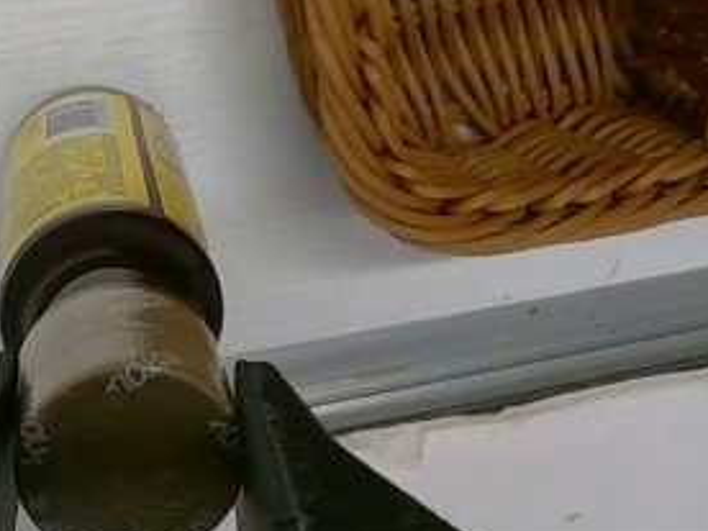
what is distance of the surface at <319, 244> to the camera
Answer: From the lens, the surface at <319, 244> is about 28.8cm away.
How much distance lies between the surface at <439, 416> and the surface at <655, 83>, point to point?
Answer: The direct distance between the surface at <439, 416> and the surface at <655, 83> works out to 11.5cm.
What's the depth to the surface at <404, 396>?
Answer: The surface at <404, 396> is at a depth of 31.6cm.
